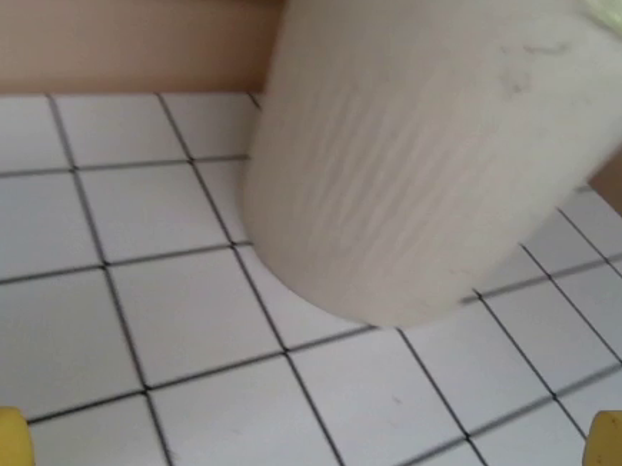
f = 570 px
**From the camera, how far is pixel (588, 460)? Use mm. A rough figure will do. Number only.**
95

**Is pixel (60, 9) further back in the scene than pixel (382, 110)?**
Yes

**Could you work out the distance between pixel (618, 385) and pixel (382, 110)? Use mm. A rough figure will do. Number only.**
340

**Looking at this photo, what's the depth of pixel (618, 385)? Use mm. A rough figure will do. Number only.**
483

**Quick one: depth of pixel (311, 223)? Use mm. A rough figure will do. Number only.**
394

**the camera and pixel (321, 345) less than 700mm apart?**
Yes

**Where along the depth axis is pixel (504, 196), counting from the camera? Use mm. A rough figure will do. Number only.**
338

